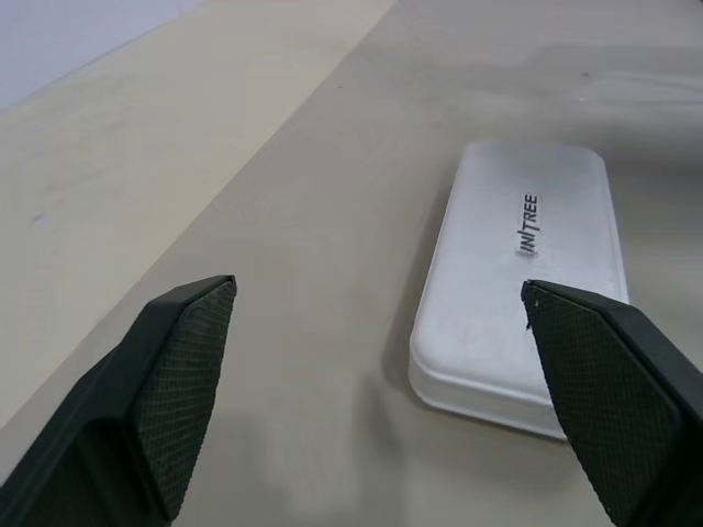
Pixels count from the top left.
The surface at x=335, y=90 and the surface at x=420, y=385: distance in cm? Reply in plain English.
Somewhere around 32.6 centimeters.
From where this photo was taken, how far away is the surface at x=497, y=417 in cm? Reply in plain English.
16.1 centimeters.
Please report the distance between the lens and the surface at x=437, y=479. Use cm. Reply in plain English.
Somewhere near 15.1 centimeters.
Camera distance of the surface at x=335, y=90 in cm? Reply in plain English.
It's 41.1 centimeters away.
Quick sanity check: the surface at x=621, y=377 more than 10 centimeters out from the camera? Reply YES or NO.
NO.
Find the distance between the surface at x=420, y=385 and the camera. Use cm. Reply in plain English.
It's roughly 16.8 centimeters from the lens.
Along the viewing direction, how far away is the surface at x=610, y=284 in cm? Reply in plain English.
Depth: 17.4 centimeters.
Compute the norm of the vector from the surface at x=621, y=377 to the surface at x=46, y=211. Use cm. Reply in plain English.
Just about 37.5 centimeters.
